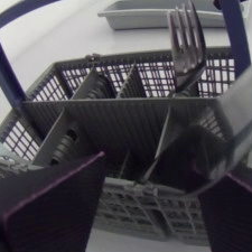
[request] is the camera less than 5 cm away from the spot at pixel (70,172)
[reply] no
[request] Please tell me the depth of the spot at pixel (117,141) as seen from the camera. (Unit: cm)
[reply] 24.1 cm
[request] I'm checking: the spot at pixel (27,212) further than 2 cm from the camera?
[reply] yes
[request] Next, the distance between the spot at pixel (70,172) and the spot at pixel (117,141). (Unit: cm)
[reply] 16.4 cm
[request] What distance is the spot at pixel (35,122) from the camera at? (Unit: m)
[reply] 0.263 m
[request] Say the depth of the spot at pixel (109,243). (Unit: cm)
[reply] 24.2 cm
